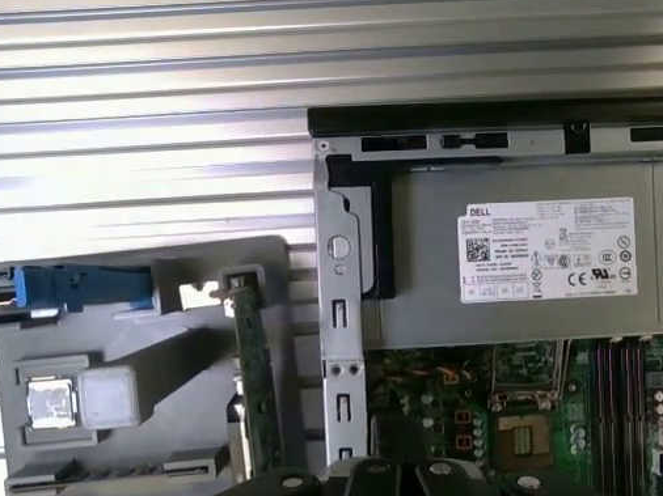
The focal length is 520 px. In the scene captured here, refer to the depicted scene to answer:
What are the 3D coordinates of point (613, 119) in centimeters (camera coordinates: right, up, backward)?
(11.7, 5.3, -20.9)

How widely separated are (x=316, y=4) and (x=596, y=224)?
10.50 inches

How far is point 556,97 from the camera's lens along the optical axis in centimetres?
37.1

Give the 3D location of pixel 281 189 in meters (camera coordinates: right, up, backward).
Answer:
(-0.036, 0.043, -0.382)

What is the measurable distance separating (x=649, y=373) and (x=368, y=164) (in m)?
0.278

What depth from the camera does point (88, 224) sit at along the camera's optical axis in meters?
0.390

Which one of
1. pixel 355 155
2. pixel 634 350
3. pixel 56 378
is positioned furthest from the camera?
pixel 56 378

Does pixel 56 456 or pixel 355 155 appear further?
pixel 56 456

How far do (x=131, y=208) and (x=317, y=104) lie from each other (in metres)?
0.156

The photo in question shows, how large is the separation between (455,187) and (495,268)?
39 mm

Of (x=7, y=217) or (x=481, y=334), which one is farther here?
(x=7, y=217)

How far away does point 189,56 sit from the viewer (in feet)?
1.277

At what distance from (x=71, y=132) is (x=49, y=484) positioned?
0.250 metres

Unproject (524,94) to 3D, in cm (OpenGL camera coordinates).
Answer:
(14.1, 11.1, -37.2)

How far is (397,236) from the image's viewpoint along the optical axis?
222 mm

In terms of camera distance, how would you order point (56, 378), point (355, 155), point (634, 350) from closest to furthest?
point (355, 155) < point (634, 350) < point (56, 378)

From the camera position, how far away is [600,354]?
1.146 feet

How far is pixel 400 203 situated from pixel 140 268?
0.195 m

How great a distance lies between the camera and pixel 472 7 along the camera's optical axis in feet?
1.235

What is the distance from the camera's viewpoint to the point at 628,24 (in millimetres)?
368

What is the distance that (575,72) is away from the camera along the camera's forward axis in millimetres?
370

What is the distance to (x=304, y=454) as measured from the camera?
0.375 metres
